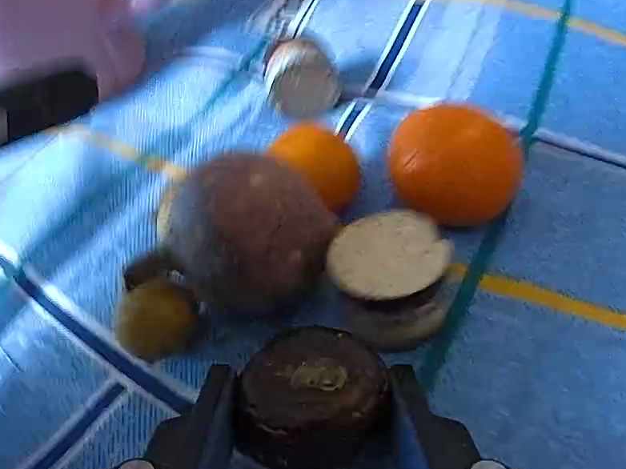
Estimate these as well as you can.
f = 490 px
If y counts upward from the bottom of the image, does max(y of the dark brown round fruit near (311, 406), y of the large brown fruit near (253, 226)) equal the y of the dark brown round fruit near (311, 406)?
Answer: No.
Which way, left or right in the image, would the small yellow-green fruit near (154, 314) be shoved if the dark brown round fruit near (311, 406) were pushed straight into it?
Answer: Left.
Would pulling the dark brown round fruit near (311, 406) toward the small yellow-green fruit near (154, 314) mean dragging it to the right in the image?
Answer: No.
